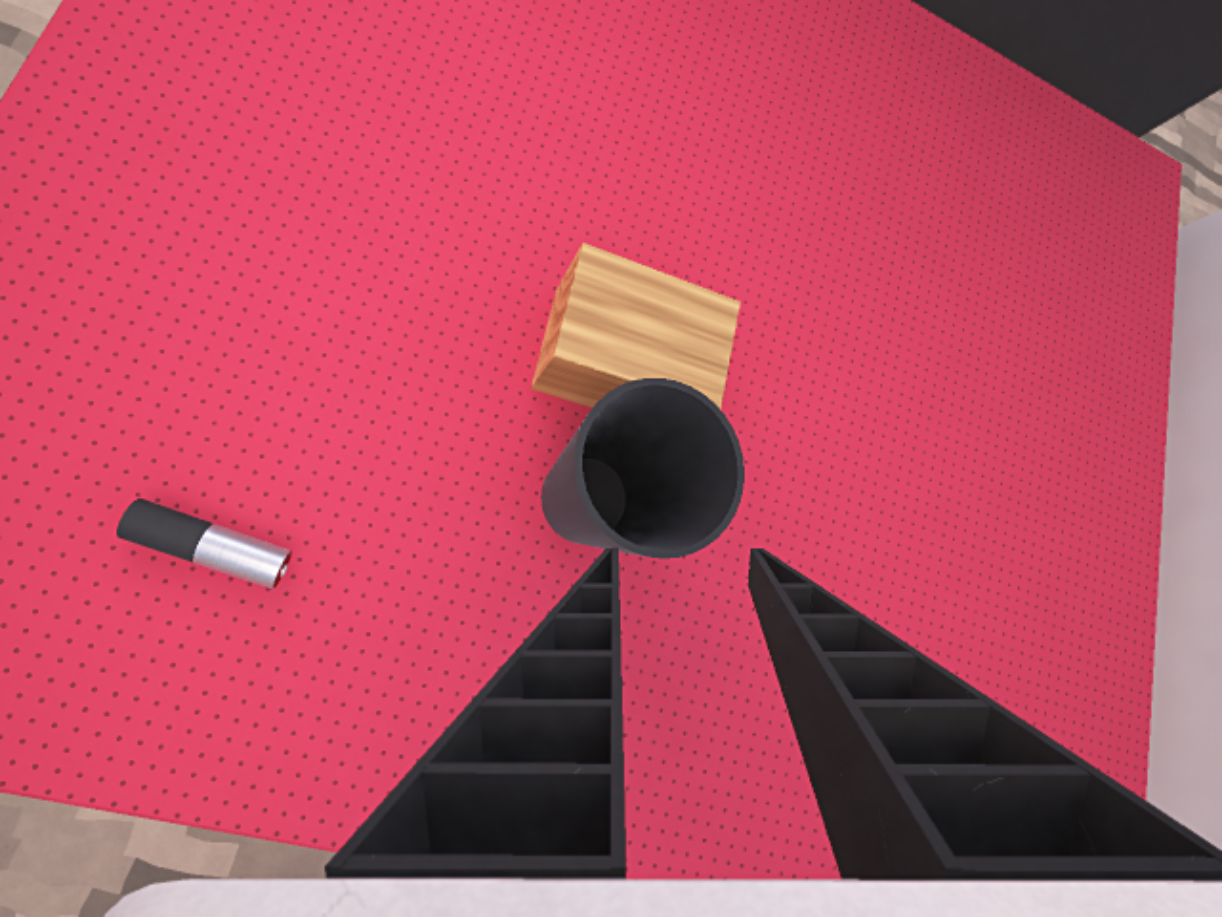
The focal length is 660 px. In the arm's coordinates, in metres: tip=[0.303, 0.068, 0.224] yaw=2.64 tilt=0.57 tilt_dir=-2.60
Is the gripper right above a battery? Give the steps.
Battery: at (203, 543)
Spot straight below the gripper: (525, 572)
Offset right in the picture ≈ -0.141 m
Offset up in the picture ≈ 0.013 m
Picture right, in the arm's axes = (cos(yaw), sin(yaw)) = (cos(2.64), sin(2.64)) = (-0.877, 0.481)
Picture up, in the arm's axes = (-sin(yaw), cos(yaw)) = (-0.481, -0.877)
Move = offset right · picture right + offset up · picture up = -0.141 · (-0.877, 0.481) + 0.013 · (-0.481, -0.877) = (0.117, -0.079) m
New position = tip + move = (0.303, 0.068) + (0.117, -0.079) = (0.420, -0.011) m
Length of the move = √(0.117² + (-0.079)²) = 0.141 m
Lined up (within 0.02 m)? 0.141 ≥ 0.02, so no
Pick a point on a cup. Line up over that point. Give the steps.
Cup: at (648, 472)
Spot straight below the gripper: (525, 572)
Offset right in the picture ≈ 0.054 m
Offset up in the picture ≈ 0.049 m
Picture right, in the arm's axes = (cos(yaw), sin(yaw)) = (cos(2.64), sin(2.64)) = (-0.877, 0.481)
Picture up, in the arm's axes = (-sin(yaw), cos(yaw)) = (-0.481, -0.877)
Move = offset right · picture right + offset up · picture up = 0.054 · (-0.877, 0.481) + 0.049 · (-0.481, -0.877) = (-0.071, -0.017) m
New position = tip + move = (0.303, 0.068) + (-0.071, -0.017) = (0.232, 0.051) m
Length of the move = √((-0.071)² + (-0.017)²) = 0.073 m
Already lined up (within 0.02 m)? 0.073 ≥ 0.02, so no
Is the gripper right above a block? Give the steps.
Block: at (632, 331)
Spot straight below the gripper: (525, 572)
Offset right in the picture ≈ 0.040 m
Offset up in the picture ≈ 0.113 m
Picture right, in the arm's axes = (cos(yaw), sin(yaw)) = (cos(2.64), sin(2.64)) = (-0.877, 0.481)
Picture up, in the arm's axes = (-sin(yaw), cos(yaw)) = (-0.481, -0.877)
Move = offset right · picture right + offset up · picture up = 0.040 · (-0.877, 0.481) + 0.113 · (-0.481, -0.877) = (-0.089, -0.080) m
New position = tip + move = (0.303, 0.068) + (-0.089, -0.080) = (0.214, -0.012) m
Length of the move = √((-0.089)² + (-0.080)²) = 0.120 m
Lined up (within 0.02 m)? 0.120 ≥ 0.02, so no
